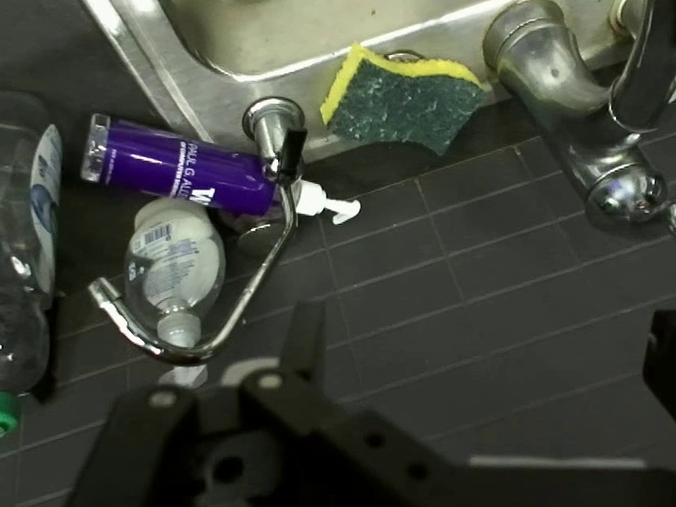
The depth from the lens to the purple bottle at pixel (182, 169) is 43.5 centimetres.
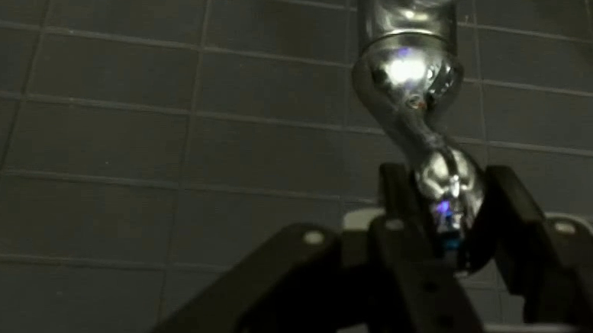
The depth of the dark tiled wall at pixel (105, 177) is 35.1 centimetres.
